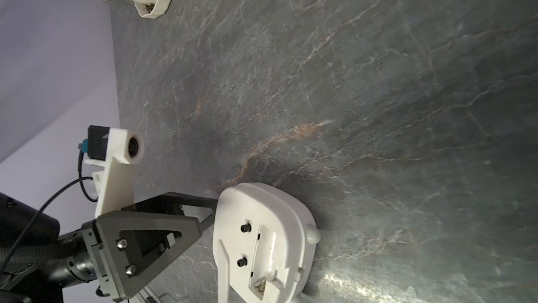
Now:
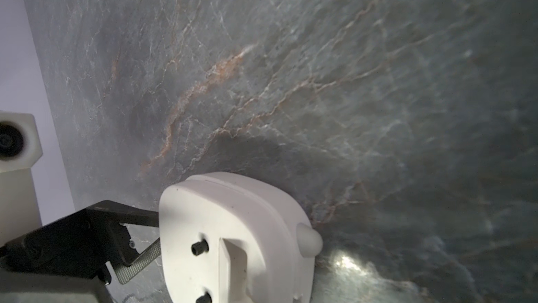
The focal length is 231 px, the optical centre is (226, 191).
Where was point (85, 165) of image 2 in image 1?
[149, 174]
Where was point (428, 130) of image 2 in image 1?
[459, 203]
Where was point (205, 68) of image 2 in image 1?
[287, 126]
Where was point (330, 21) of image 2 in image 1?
[394, 120]
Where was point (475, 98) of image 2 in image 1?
[491, 189]
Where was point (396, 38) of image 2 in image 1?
[440, 142]
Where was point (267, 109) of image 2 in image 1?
[338, 166]
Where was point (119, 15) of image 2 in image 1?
[212, 70]
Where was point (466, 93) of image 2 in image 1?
[485, 185]
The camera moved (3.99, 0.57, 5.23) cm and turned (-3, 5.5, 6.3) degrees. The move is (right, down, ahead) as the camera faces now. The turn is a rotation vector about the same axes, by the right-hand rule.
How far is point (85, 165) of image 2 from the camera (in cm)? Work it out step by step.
Same point in image 1: (149, 174)
Lens distortion: small
Corrected for the turn = (149, 174) rotated by (3, -5.5, -6.3) degrees = (121, 171)
Parallax in x = 121 − 85 = 36 px
Pixels from centre = 121 − 226 = -105 px
Depth = (focal length × move right − pixels from centre × move ahead) / parallax = (231 × 3.99 − (-105) × 5.23) / 36 = (921.69 − (-549.15)) / 36 = 1470.84 / 36 = 40.9 cm
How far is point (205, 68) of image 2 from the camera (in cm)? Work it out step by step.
Same point in image 1: (287, 126)
Lens distortion: small, but non-square pixels can throw off triangulation
Depth by eye ≈ 14.6 cm
